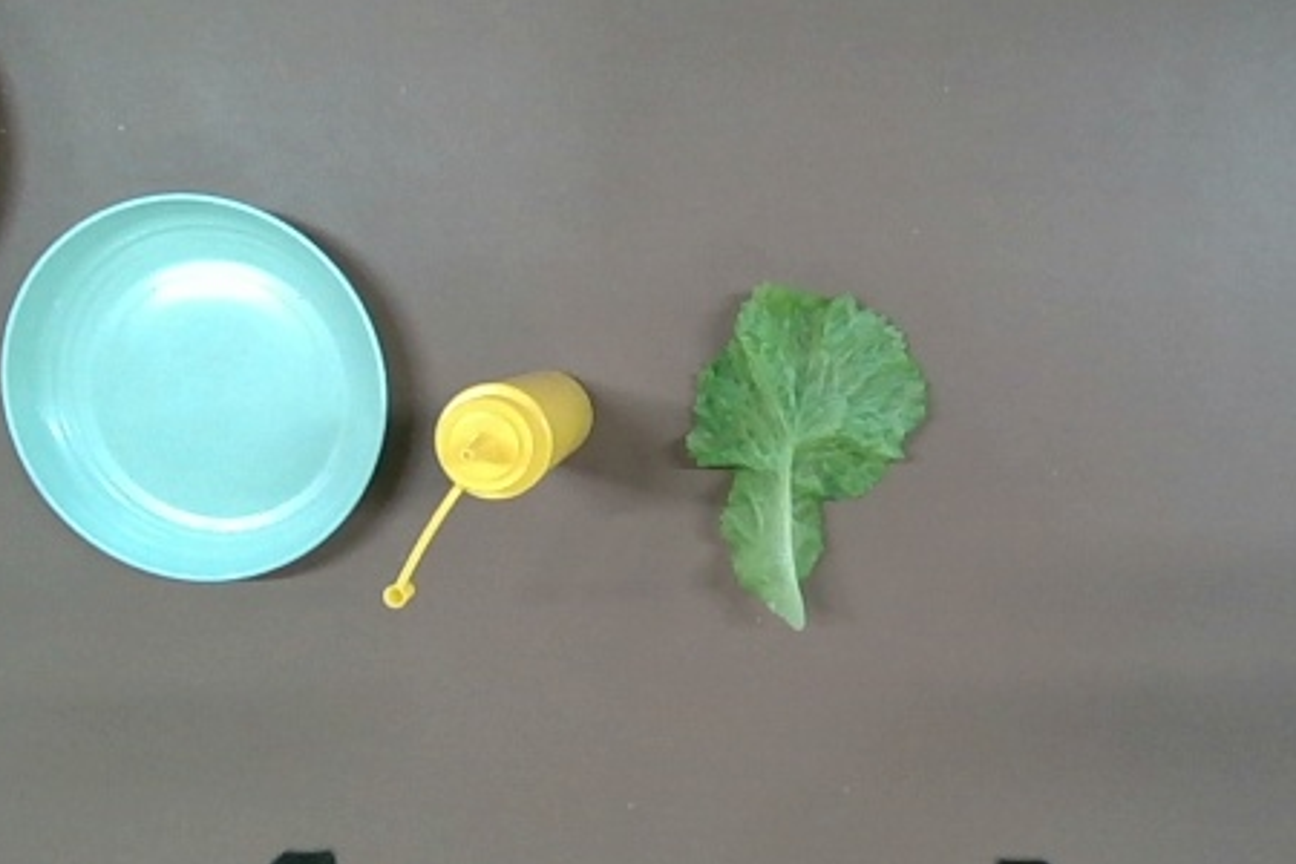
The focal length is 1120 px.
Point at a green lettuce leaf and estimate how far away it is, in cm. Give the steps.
Location: (810, 401)
Endpoints: (727, 544), (863, 310)
Apparent span = √((863 - 727)² + (544 - 310)²) = 271 px
True span ≈ 14.0 cm
Depth = focal length × true span / apparent span = 1120 × 14.0 / 271 = 57.9 cm
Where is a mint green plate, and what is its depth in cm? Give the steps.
Location: (188, 352)
Endpoints: (53, 246), (336, 529)
Apparent span = √((336 - 53)² + (529 - 246)²) = 400 px
True span ≈ 19.9 cm
Depth = focal length × true span / apparent span = 1120 × 19.9 / 400 = 55.7 cm
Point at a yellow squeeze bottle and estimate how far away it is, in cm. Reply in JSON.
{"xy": [508, 430], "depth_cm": 44.2}
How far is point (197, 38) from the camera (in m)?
0.564
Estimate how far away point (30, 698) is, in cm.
61.9
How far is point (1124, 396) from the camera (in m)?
0.590
